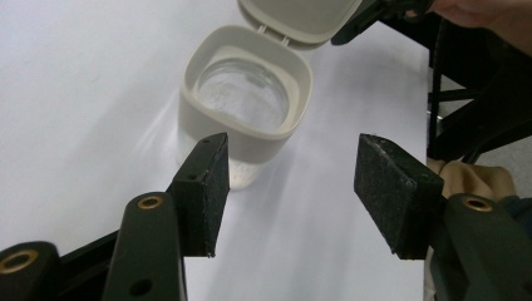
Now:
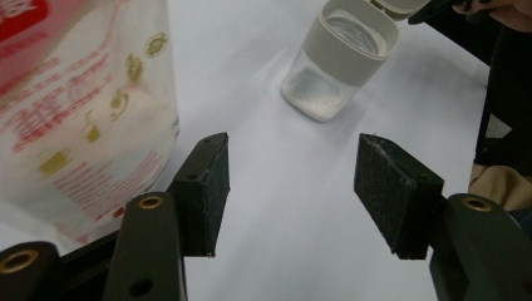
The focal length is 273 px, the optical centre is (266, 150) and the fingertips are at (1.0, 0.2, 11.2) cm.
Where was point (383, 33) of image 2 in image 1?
[291, 70]
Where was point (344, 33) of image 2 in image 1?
[241, 71]
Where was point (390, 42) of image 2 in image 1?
[303, 82]
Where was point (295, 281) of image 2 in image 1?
out of view
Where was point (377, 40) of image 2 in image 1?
[284, 82]
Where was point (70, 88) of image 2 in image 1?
out of view
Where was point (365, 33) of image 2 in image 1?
[268, 72]
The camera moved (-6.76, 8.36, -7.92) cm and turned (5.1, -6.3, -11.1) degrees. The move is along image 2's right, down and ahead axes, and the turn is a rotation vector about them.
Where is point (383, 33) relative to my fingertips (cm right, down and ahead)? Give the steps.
Same point in image 1: (291, 70)
Lens distortion: small
With the camera's turn undone = (291, 70) rotated by (-5.1, 6.3, 11.1) degrees = (333, 104)
Parallax in y = 104 - 33 = 71 px
Pixels from centre = 104 - 150 = -46 px
Depth = (focal length × move down - pixels from centre × move ahead) / parallax = (273 × 8.36 - (-46) × (-7.92)) / 71 = (2282.28 - 364.32) / 71 = 1917.96 / 71 = 27.0 cm
Right of the camera ≈ 11.7 cm
Down from the camera ≈ -11.7 cm
Offset = (right, down, depth) - fingertips = (11.7, -11.7, 27.0) - (1.0, 0.2, 11.2) = (10.7, -11.9, 15.8) cm
Between the fingers? no
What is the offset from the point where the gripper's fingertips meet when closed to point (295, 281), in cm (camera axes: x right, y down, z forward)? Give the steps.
Same point in image 1: out of view, so can't triangulate
Estimated depth ≈ 22.6 cm
Right of the camera = (x - centre x) × depth / focal length = (295 - 266) × 22.6 / 273 = 2.4 cm
Down from the camera = (y - centre y) × depth / focal length = (281 - 150) × 22.6 / 273 = 10.8 cm
Offset = (right, down, depth) - fingertips = (2.4, 10.8, 22.6) - (1.0, 0.2, 11.2) = (1.4, 10.6, 11.4) cm
Between the fingers? no
